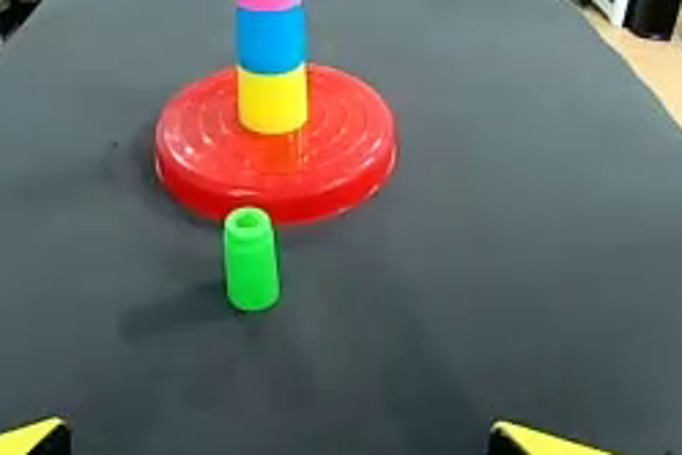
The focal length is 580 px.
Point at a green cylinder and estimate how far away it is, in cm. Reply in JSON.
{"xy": [253, 256], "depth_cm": 28.7}
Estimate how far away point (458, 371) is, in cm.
27.5
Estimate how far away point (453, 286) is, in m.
0.317
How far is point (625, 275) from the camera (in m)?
0.313
